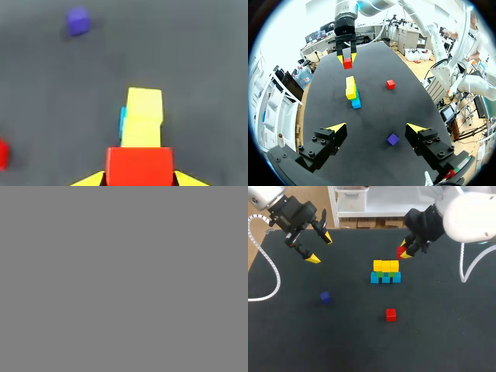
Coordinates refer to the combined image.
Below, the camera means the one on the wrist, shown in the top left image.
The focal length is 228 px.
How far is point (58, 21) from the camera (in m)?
0.367
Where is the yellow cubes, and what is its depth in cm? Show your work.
Pixel: (142, 117)
Edge pixels: (124, 116), (162, 118)
Size in pixels = sqrt((162 - 124)^2 + (118 - 116)^2) = 38 px
Physical size: about 3.2 cm
Distance from the camera = focal length * physical size / size in pixels = 228 * 3.2 / 38 = 19.2 cm
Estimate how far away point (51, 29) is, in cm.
35.4
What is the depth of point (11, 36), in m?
0.335
